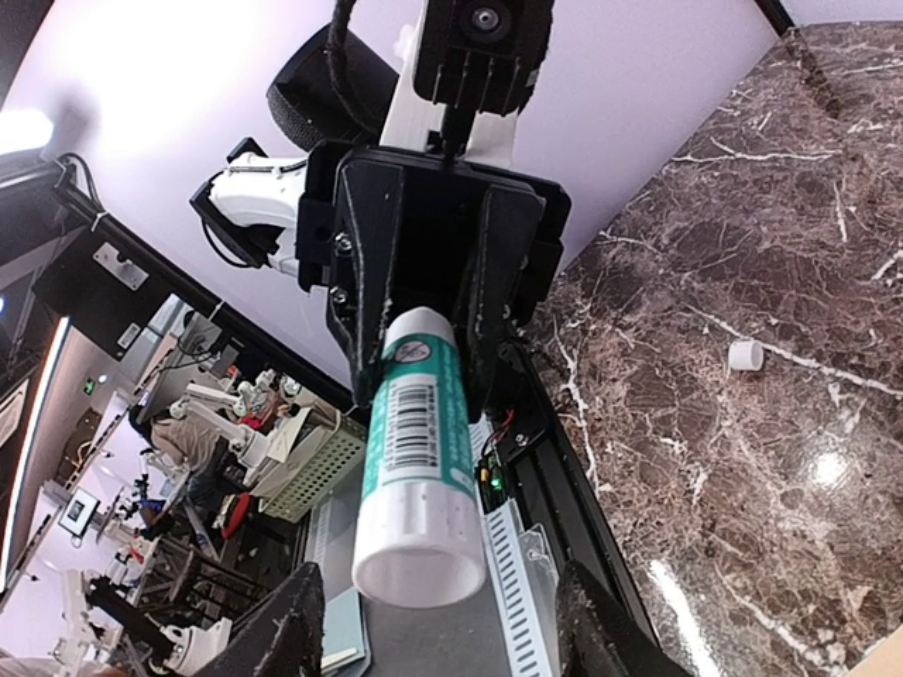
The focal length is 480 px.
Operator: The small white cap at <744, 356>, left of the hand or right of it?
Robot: Right
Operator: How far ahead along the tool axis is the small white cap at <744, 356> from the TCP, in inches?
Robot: 9.1 inches
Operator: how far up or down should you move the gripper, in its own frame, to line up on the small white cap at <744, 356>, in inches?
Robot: Down: 2.6 inches
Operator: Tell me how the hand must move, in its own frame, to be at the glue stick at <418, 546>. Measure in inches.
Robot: Left: 0.1 inches; up: 1.0 inches; back: 0.4 inches
